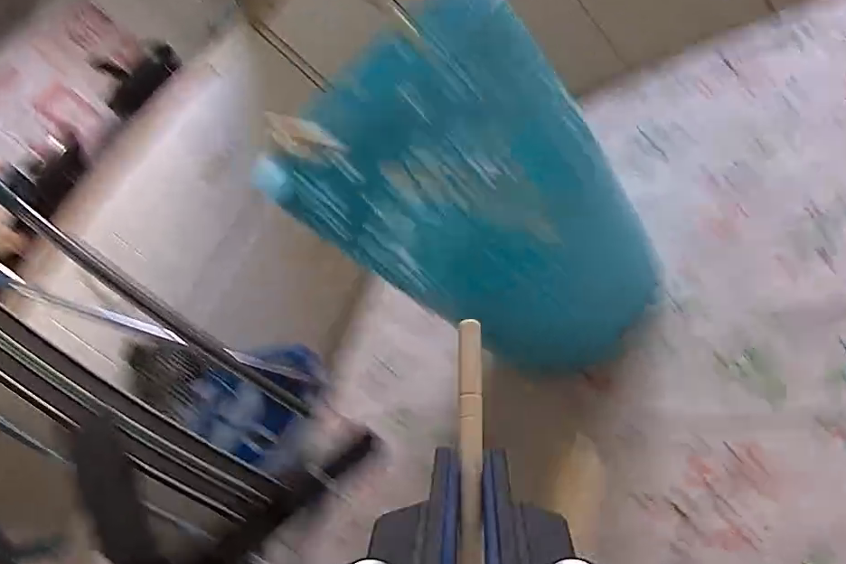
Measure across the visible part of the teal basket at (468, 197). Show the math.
Real size: about 10.5 cm
Edge pixels: (395, 287), (583, 119)
Size in pixels = sqrt((583 - 395)^2 + (287 - 119)^2) = 252 px
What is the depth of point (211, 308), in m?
1.167
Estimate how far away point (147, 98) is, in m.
1.293
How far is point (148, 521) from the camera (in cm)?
19.6
